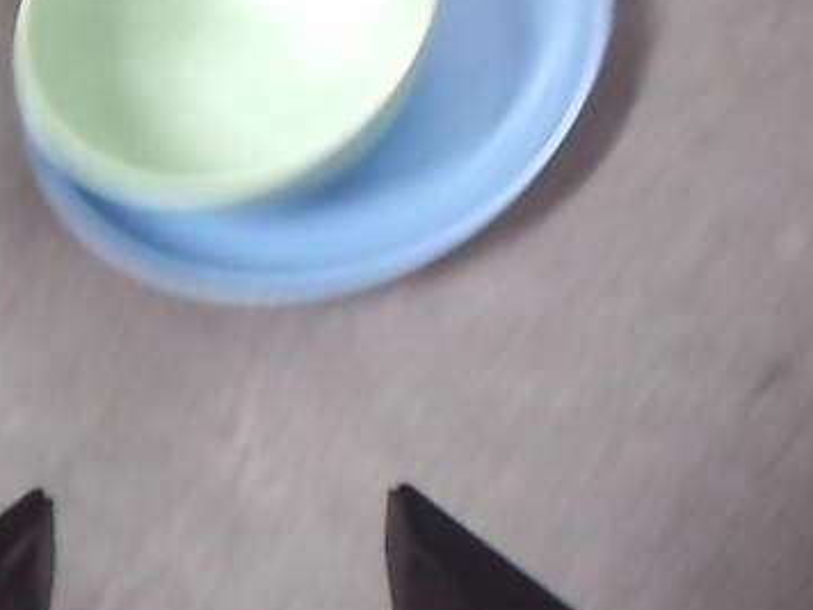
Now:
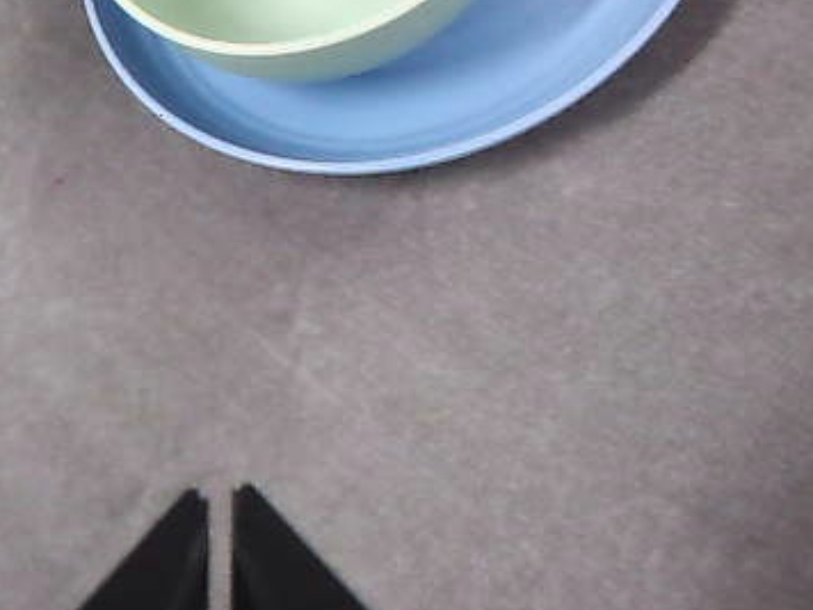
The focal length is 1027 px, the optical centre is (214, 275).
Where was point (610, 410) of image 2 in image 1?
[527, 507]
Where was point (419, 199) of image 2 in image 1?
[347, 314]
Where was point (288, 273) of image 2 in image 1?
[231, 384]
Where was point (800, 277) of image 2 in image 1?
[688, 379]
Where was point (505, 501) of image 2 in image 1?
hidden
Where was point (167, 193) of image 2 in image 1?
[116, 310]
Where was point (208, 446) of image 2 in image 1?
[162, 553]
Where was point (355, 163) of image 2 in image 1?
[286, 284]
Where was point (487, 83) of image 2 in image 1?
[404, 204]
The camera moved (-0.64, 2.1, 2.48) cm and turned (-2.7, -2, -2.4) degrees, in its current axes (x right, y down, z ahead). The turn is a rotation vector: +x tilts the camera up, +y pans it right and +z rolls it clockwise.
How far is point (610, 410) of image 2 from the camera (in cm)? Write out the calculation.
Same point in image 1: (527, 507)
Lens distortion: small
Without the rotation = (527, 507) rotated by (2.7, 2, 2.4) degrees = (554, 473)
Disparity in y = 473 - 410 = 63 px
Pixels from centre = 473 - 275 = 198 px
Depth = (focal length * move down - pixels from centre * move ahead) / disparity = (1027 * 2.1 - 198 * 2.48) / 63 = (2156.7 - 491.04) / 63 = 1665.66 / 63 = 26.4 cm
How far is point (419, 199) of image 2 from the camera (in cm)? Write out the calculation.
Same point in image 1: (347, 314)
Lens distortion: small
Without the rotation = (347, 314) rotated by (2.7, 2, 2.4) degrees = (383, 272)
Disparity in y = 272 - 199 = 73 px
Pixels from centre = 272 - 275 = -3 px
Depth = (focal length * move down - pixels from centre * move ahead) / disparity = (1027 * 2.1 - (-3) * 2.48) / 73 = (2156.7 - (-7.44)) / 73 = 2164.14 / 73 = 29.6 cm
